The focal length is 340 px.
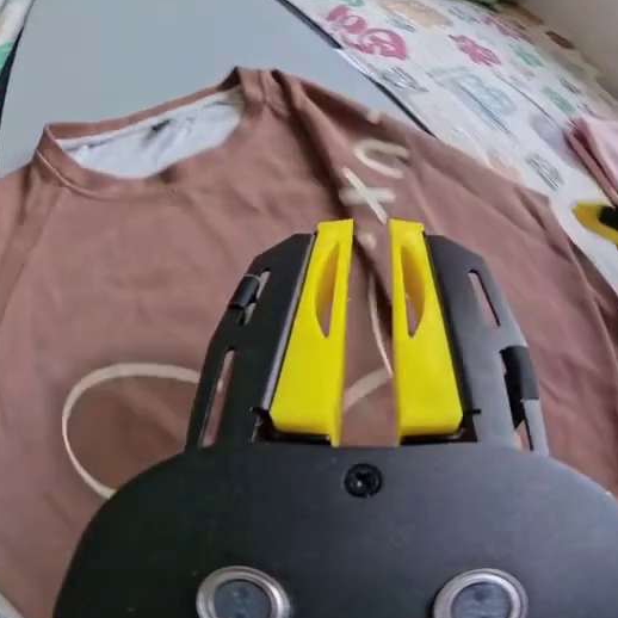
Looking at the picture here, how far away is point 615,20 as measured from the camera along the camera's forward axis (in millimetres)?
587

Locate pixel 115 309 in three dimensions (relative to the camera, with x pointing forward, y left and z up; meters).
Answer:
(0.261, 0.161, -0.008)

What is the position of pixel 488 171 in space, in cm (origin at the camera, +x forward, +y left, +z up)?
(35.9, -22.9, 16.9)

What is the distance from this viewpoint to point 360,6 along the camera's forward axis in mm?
571

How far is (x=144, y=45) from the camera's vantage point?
1.289 feet

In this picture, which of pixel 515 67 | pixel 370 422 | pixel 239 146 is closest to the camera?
pixel 370 422

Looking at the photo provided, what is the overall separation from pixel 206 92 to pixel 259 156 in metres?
0.134

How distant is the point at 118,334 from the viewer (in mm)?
255

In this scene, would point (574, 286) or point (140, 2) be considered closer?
point (574, 286)

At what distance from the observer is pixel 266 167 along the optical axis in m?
0.331

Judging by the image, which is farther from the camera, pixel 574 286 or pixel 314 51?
pixel 314 51

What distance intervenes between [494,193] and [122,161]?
0.442 m

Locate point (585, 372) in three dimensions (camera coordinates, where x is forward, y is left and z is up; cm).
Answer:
(28.9, -29.2, -9.0)

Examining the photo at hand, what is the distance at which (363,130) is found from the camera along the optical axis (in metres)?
0.344

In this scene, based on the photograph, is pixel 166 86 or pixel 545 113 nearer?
pixel 166 86

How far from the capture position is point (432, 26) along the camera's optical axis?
59.7 cm

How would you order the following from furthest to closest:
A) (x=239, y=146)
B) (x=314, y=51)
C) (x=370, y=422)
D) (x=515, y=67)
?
(x=515, y=67) → (x=314, y=51) → (x=239, y=146) → (x=370, y=422)

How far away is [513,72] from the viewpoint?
583 mm

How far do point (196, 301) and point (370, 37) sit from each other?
60.2 cm

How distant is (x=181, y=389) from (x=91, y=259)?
5.43 inches

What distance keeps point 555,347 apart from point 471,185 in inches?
8.38

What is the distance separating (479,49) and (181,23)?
2.342 feet

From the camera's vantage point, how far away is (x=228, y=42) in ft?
1.365
